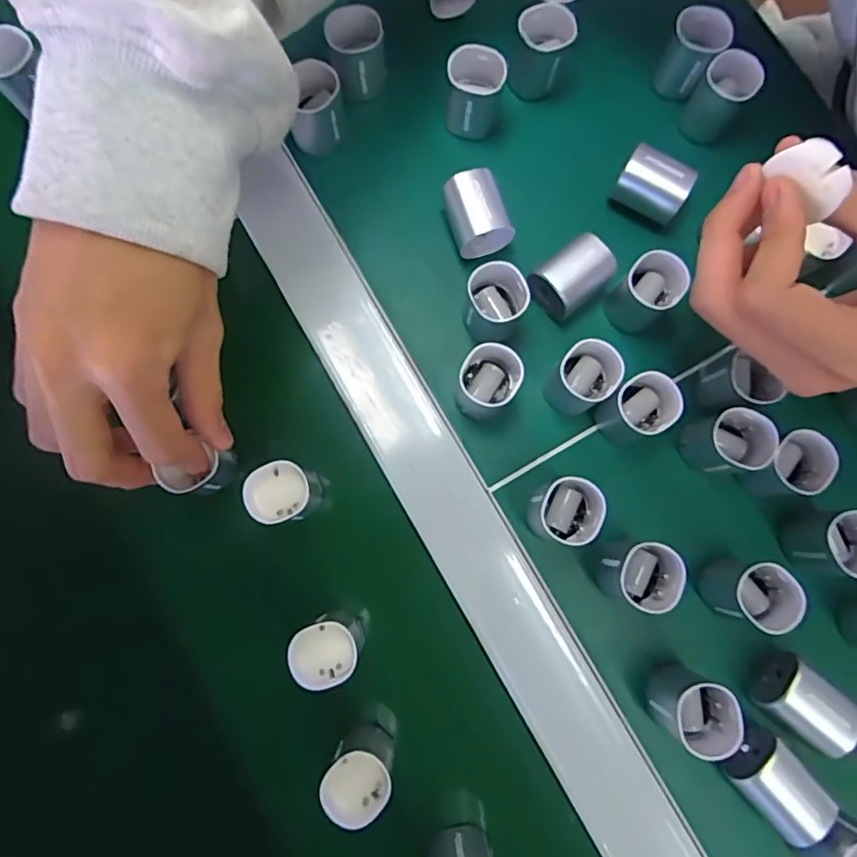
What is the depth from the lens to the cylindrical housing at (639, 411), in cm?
28.1
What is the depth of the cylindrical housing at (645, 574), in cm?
26.8
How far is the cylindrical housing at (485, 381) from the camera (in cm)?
28.1
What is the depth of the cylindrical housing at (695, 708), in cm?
25.6
